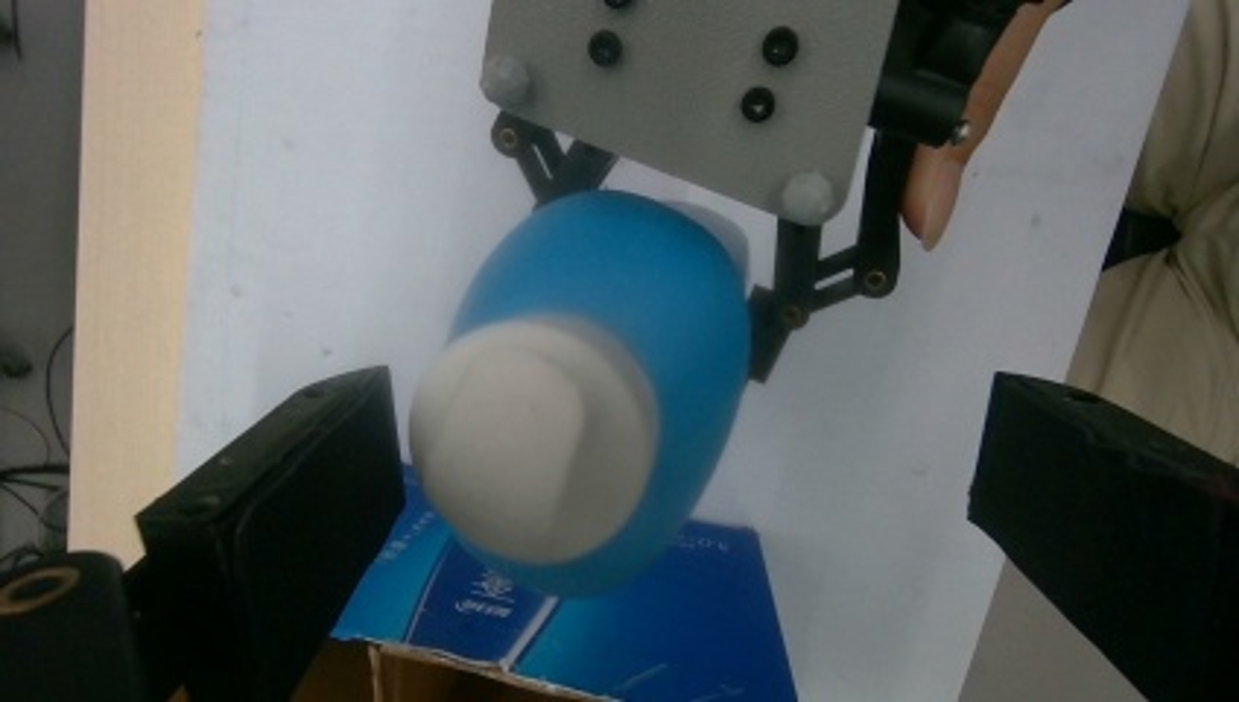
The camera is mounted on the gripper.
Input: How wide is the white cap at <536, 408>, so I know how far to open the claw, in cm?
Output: Probably around 3.2 centimetres.
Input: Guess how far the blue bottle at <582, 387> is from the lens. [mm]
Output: I'd say 76 millimetres.
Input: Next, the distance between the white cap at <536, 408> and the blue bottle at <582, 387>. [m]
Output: roughly 0.006 metres
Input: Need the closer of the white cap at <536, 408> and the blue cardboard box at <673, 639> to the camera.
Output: The nearer one is the white cap.
